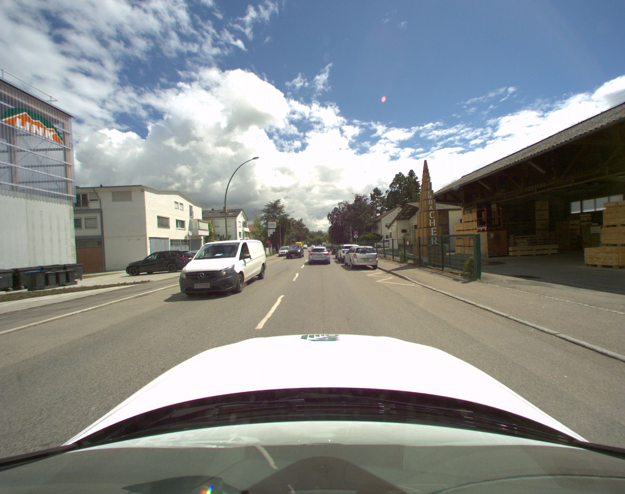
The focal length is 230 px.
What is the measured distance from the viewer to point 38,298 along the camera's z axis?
9.64 m

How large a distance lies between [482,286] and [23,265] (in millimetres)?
25257

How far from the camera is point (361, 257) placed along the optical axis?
47.3 feet

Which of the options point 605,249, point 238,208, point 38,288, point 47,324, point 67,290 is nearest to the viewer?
point 47,324

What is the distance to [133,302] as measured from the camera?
7.40 m

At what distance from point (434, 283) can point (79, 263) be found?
78.0 ft

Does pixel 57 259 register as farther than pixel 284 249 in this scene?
No

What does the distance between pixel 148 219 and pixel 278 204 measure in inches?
1395

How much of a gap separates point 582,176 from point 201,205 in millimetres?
45364

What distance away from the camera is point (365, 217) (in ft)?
205

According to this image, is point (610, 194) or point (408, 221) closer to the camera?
point (610, 194)

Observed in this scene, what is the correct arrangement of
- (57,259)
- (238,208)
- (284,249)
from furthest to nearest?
(238,208)
(284,249)
(57,259)

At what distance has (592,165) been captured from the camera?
40.0ft

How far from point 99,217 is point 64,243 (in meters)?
12.7

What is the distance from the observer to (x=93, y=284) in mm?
13339

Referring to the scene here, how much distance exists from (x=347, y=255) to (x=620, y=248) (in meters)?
12.5

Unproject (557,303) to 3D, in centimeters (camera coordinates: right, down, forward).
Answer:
(549, 131, 534)

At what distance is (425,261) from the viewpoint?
13.5 m

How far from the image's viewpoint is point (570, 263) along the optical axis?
12.1m

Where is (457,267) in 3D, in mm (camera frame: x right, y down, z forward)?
(6387, 987, 10606)

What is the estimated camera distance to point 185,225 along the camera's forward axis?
119ft

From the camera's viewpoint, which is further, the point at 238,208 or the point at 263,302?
the point at 238,208

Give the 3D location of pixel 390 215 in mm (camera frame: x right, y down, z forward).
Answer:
(17705, -7130, 56186)
